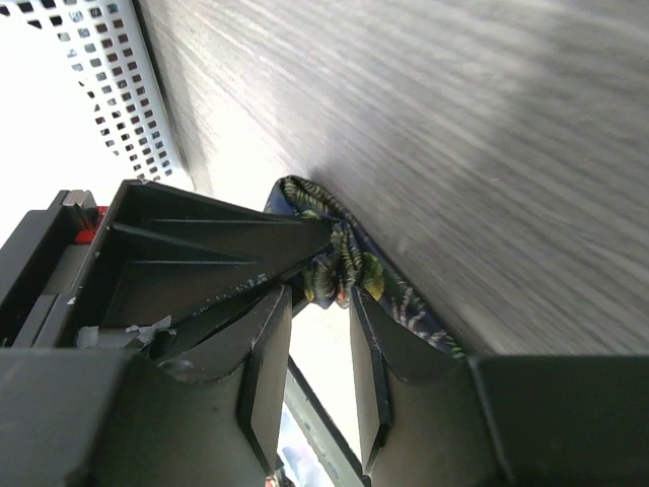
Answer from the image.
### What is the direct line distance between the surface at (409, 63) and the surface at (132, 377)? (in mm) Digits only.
94

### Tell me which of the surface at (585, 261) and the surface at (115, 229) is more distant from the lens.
surface at (115, 229)

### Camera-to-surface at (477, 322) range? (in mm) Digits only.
118

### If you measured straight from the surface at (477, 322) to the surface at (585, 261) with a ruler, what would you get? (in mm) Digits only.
43

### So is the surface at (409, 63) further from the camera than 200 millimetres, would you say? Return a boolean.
False

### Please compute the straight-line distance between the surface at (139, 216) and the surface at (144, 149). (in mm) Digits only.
251

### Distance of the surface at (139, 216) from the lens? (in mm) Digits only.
148

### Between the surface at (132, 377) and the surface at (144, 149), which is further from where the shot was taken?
surface at (144, 149)

